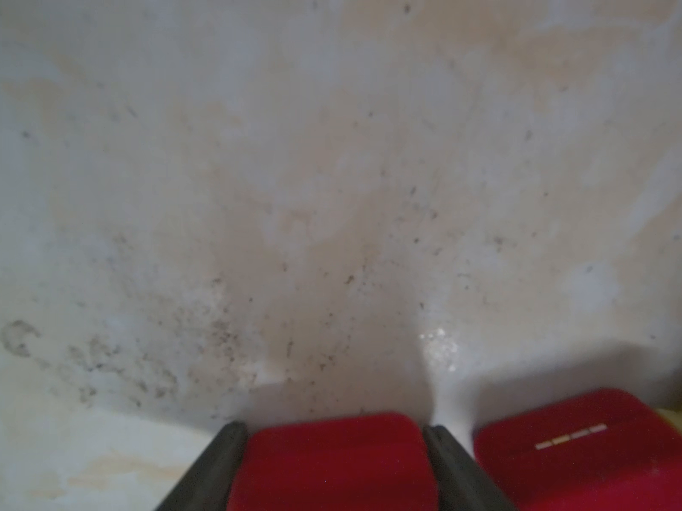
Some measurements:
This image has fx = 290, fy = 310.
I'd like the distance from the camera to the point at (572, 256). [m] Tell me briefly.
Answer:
It's roughly 0.08 meters from the lens.
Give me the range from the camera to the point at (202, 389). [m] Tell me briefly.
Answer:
Roughly 0.08 meters.
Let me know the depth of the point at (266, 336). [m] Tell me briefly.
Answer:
It's 0.08 meters away.
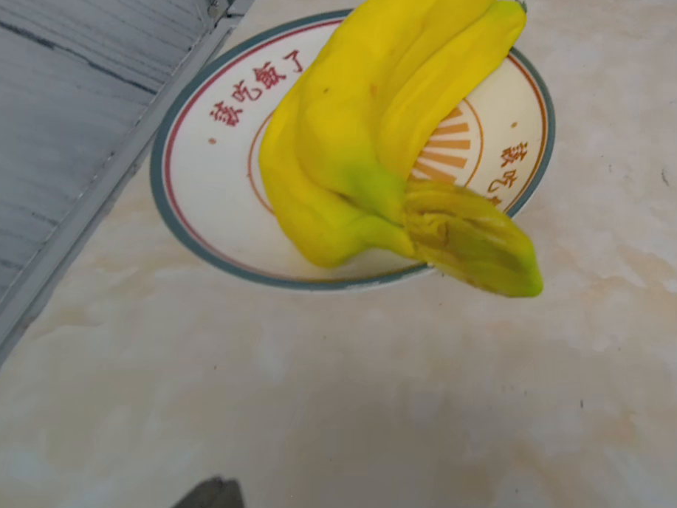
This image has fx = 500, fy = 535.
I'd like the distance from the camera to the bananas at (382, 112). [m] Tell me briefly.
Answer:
It's roughly 0.21 meters from the lens.
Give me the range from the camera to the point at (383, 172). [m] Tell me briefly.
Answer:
Roughly 0.17 meters.
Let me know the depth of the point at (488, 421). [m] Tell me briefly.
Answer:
It's 0.18 meters away.
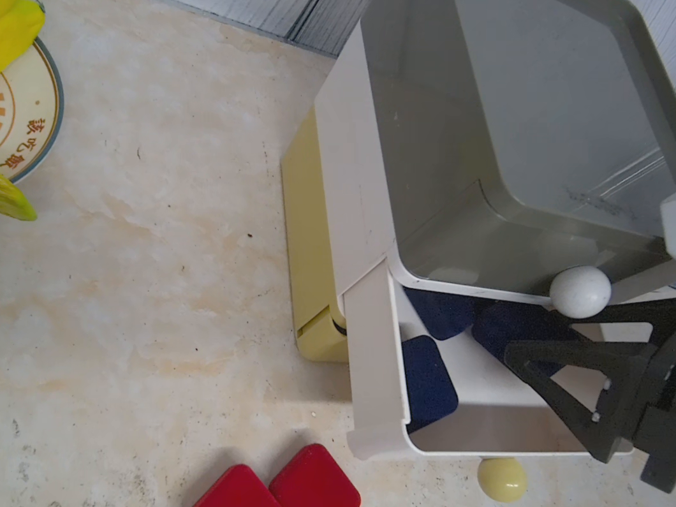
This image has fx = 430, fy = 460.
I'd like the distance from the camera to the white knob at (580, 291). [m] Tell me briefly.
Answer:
It's roughly 0.27 meters from the lens.
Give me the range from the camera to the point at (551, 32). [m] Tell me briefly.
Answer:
Roughly 0.32 meters.
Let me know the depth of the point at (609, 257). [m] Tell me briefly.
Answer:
It's 0.28 meters away.
